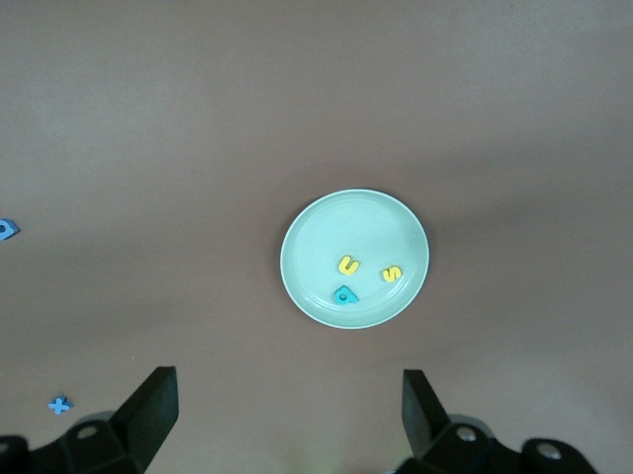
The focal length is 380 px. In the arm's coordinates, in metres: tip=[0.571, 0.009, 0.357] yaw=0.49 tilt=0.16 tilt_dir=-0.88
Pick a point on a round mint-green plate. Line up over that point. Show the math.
Round mint-green plate: at (366, 226)
Going straight down, the gripper lands at: (299, 215)
Gap right in the image ≈ 0.090 m
Gap up in the image ≈ -0.021 m
Image right, in the arm's axes = (cos(yaw), sin(yaw)) = (cos(0.49), sin(0.49)) = (0.882, 0.471)
Image up, in the arm's axes = (-sin(yaw), cos(yaw)) = (-0.471, 0.882)
Move = gap right × image right + gap up × image up = 0.090 × (0.882, 0.471) + (-0.021) × (-0.471, 0.882) = (0.089, 0.024) m
Goal = tip + move = (0.571, 0.009) + (0.089, 0.024) = (0.660, 0.033) m
Length of the move = √(0.089² + 0.024²) = 0.092 m
Already lined up (within 0.02 m)? 0.092 ≥ 0.02, so no
